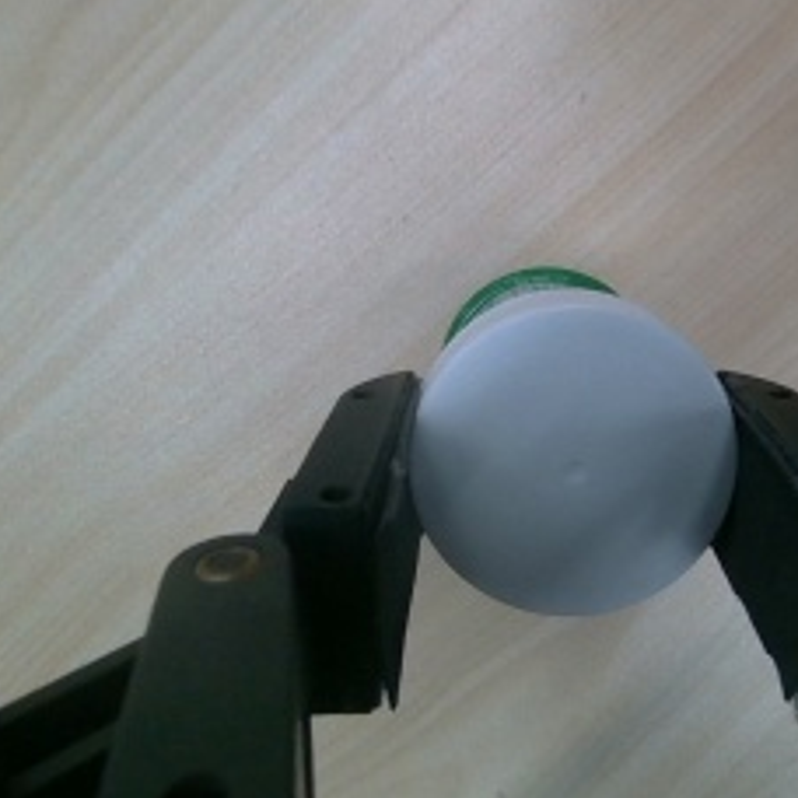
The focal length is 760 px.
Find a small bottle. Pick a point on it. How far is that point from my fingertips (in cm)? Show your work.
Where the fingertips would meet: at (562, 428), depth ≈ 11.2 cm
Small bottle: at (572, 439), depth ≈ 8.9 cm
Forward = object depth - fingertip depth = 8.9 - 11.2 = -2.3 cm
Right of the fingertips ≈ -0.1 cm
Down from the fingertips ≈ 0.0 cm
Straight-line distance = √(forward² + right² + down²) = √((-2.3)² + (-0.1)² + 0.0²) = 2.3 cm
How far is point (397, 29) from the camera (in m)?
0.154
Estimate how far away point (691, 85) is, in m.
0.157
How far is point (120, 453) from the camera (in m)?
0.163
